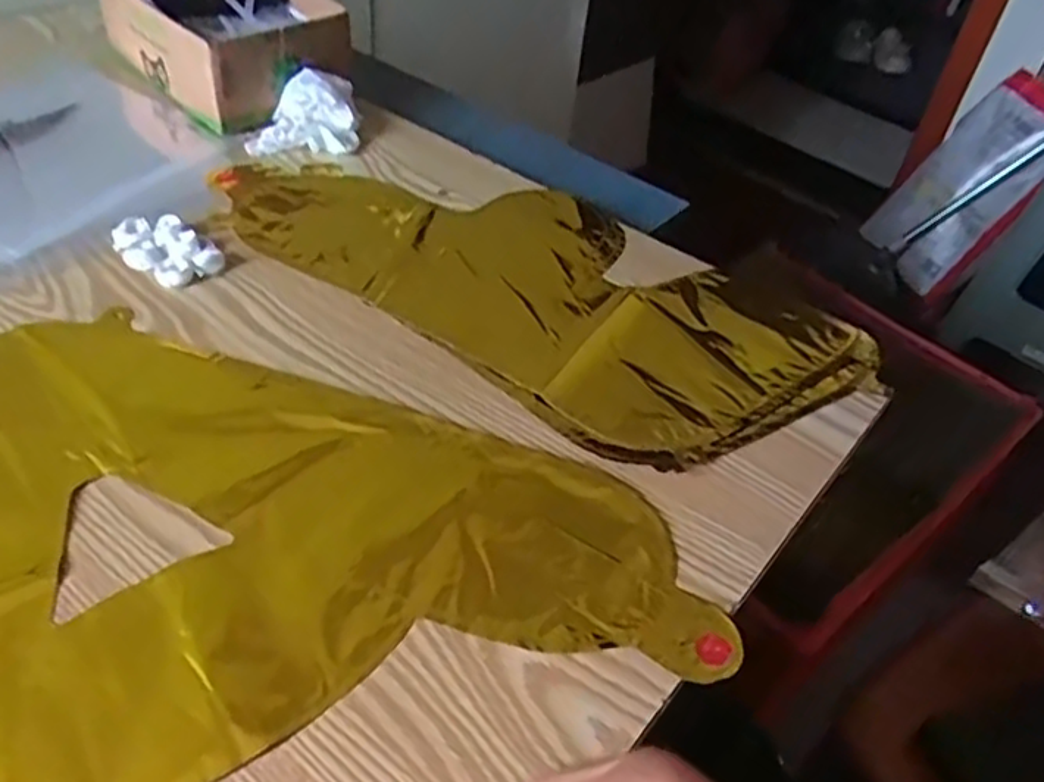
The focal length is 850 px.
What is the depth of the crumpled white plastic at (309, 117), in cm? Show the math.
Edges: (244, 143), (359, 143)
Physical size: about 8.8 cm
Size in the image = 359 - 244 = 115 px
Depth = focal length * physical size / size in the image = 850 * 8.8 / 115 = 65.0 cm
